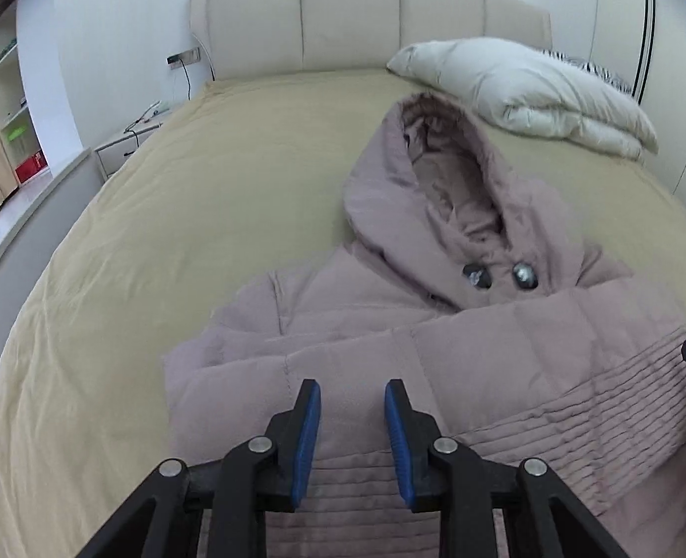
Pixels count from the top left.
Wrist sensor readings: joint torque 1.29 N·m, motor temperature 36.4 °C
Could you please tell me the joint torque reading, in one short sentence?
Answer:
The joint torque reading is 1.29 N·m.
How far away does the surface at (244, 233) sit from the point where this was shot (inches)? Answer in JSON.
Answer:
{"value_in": 13.0}
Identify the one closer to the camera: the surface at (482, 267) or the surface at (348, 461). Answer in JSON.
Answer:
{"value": "surface at (348, 461)"}
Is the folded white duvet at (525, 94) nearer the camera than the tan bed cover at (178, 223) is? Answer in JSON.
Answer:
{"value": false}
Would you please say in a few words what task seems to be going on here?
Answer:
Apparently folding a jacket
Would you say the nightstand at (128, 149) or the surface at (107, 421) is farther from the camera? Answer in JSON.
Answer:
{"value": "nightstand at (128, 149)"}
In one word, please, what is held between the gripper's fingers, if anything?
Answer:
Nothing
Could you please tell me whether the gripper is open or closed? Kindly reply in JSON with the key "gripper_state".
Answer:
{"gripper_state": "open"}
